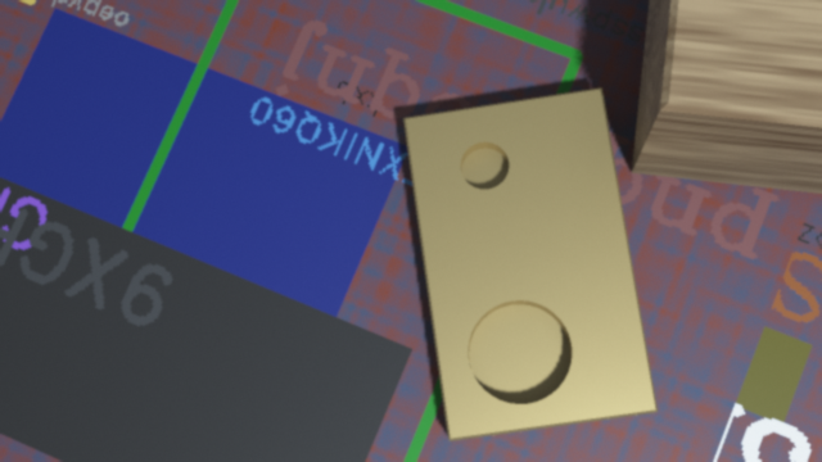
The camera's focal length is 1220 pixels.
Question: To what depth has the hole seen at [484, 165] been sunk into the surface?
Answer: 6mm

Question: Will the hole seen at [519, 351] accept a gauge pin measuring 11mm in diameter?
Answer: Yes

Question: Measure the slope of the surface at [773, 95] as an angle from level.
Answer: 0 deg

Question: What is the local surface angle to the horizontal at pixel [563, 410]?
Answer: 0 deg

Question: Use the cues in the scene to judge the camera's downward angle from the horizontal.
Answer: 79 deg

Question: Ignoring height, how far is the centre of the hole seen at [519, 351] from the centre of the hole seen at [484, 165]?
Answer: 46mm

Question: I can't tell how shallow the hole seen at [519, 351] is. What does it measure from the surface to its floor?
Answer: 8mm

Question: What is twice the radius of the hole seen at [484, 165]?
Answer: 12mm

